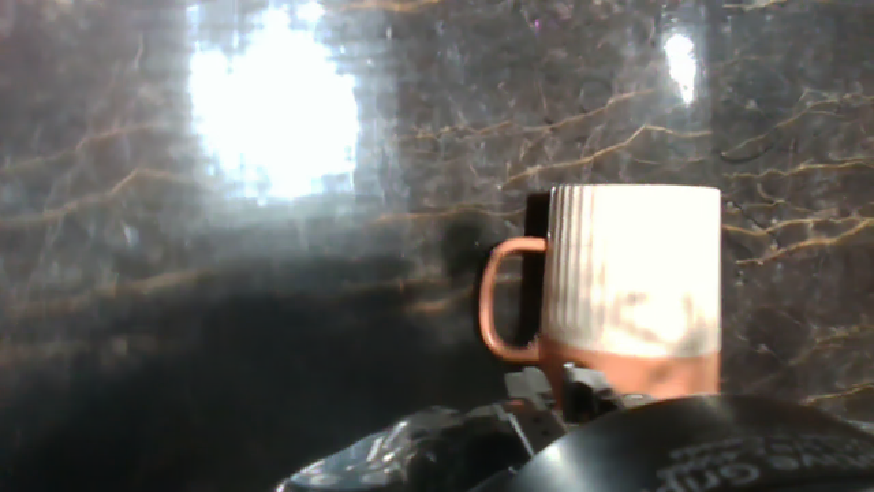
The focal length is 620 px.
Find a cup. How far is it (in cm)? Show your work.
Position in the image: (630, 316)
Edges: (481, 293), (720, 293)
Span in pixels = 720 − 481 = 239 px
Real span ≈ 11.3 cm
Depth = focal length × real span ÷ span in pixels = 620 × 11.3 ÷ 239 = 29.3 cm
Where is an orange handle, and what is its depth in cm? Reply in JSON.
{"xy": [520, 245], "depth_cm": 31.0}
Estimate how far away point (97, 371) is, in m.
0.277
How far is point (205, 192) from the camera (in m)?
0.284
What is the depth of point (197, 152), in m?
0.282
